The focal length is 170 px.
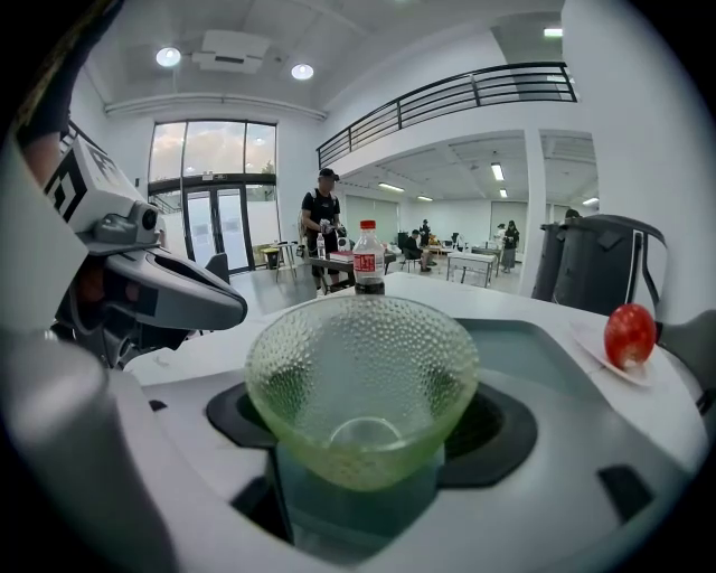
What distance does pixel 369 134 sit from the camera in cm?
313.6

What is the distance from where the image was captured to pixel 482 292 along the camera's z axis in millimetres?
358

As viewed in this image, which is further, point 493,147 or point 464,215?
point 464,215

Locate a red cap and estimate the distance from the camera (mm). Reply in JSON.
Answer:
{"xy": [368, 225], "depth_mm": 300}

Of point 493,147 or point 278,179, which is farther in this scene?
point 278,179

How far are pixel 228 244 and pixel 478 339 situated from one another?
5.525 metres

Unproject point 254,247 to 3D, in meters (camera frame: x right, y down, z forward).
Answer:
(-3.214, -1.067, 4.475)

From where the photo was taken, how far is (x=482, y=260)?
223.6cm

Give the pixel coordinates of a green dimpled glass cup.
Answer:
(360, 382)

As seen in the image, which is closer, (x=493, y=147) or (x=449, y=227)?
(x=493, y=147)

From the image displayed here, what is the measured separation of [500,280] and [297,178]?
20.012 feet

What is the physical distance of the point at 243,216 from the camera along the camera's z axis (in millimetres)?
3980

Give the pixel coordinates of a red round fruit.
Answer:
(629,335)

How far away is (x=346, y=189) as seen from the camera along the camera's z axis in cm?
554.9

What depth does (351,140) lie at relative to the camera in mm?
3520

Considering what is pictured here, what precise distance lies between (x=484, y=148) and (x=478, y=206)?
10.165 feet

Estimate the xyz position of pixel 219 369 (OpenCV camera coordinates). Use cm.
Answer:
(-17.6, 10.6, 15.8)

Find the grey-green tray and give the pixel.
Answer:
(537, 348)

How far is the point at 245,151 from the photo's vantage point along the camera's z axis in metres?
3.482

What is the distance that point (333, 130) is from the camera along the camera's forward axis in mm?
3932

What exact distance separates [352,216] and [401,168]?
8.287 ft
